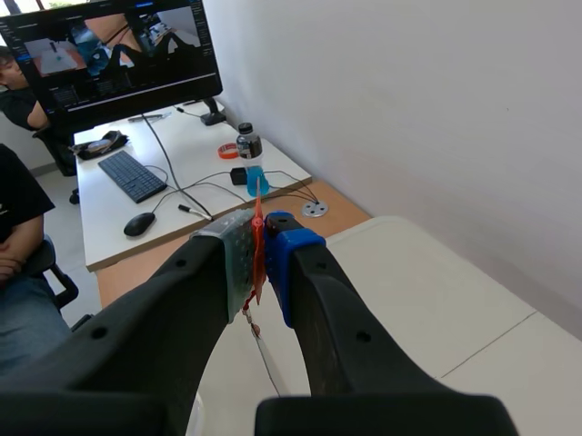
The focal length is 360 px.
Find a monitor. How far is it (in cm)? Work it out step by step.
Pixel: (105, 61)
Endpoints: (25, 77), (210, 36)
Size in pixels = √((210 - 25)² + (77 - 36)²) = 189 px
Actual size ≈ 60.2 cm
Distance from the camera = focal length × actual size / size in pixels = 360 × 60.2 / 189 = 114.7 cm
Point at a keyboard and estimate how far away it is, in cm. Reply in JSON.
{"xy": [136, 181], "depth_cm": 122.7}
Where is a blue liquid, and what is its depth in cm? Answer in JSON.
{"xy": [255, 173], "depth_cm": 107.5}
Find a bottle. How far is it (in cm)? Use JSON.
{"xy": [249, 144], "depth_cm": 98.9}
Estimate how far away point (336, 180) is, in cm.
107.3
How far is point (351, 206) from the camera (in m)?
1.014
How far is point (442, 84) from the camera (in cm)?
60.6
